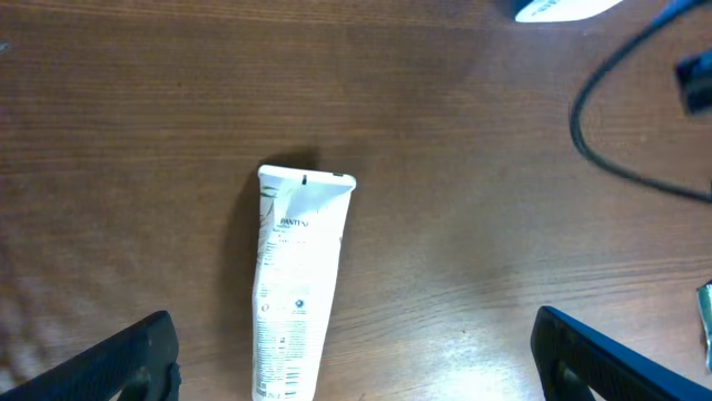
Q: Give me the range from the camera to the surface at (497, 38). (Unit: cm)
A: roughly 31.6 cm
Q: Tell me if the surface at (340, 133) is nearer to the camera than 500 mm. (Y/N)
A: Y
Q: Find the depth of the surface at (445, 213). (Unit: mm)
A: roughly 332 mm
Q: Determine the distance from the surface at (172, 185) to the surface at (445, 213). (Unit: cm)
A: roughly 22.9 cm
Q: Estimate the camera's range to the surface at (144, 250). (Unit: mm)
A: roughly 272 mm
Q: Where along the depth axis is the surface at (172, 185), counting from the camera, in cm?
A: roughly 27.0 cm
